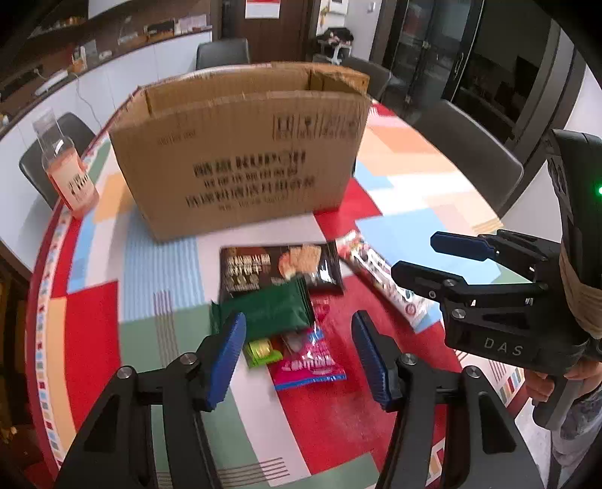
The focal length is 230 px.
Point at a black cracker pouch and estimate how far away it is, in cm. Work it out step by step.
Location: (247, 269)
Endpoints: (220, 274), (339, 266)
Size in pixels = √((339 - 220)² + (274 - 266)²) = 119 px
True size ≈ 12.1 cm
Distance = focal length · true size / size in pixels = 230 · 12.1 / 119 = 23.4 cm
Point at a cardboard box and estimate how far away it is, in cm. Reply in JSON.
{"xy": [220, 148], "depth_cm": 16.8}
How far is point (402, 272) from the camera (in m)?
0.141
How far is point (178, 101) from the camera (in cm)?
21.8
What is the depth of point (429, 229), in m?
0.297
